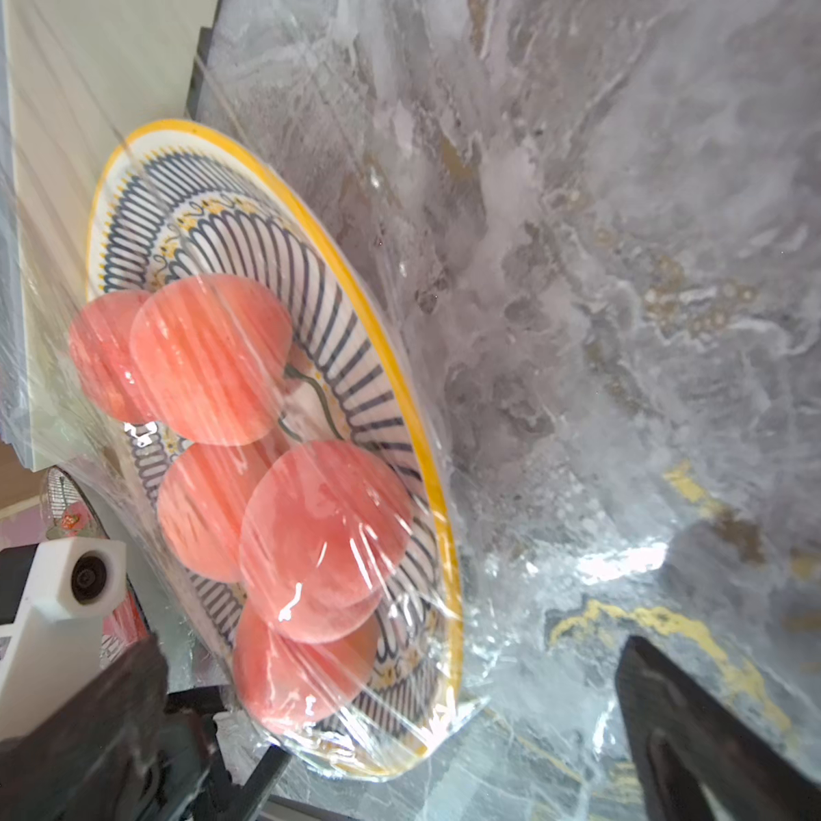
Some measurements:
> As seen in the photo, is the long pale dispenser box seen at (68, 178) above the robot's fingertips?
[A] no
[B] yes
[B]
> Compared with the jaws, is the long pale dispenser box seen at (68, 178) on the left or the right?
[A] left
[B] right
[A]
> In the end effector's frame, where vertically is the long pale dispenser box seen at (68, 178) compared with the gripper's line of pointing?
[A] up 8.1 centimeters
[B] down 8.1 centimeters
[A]
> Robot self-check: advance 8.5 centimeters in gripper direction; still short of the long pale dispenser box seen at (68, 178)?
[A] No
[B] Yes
[B]
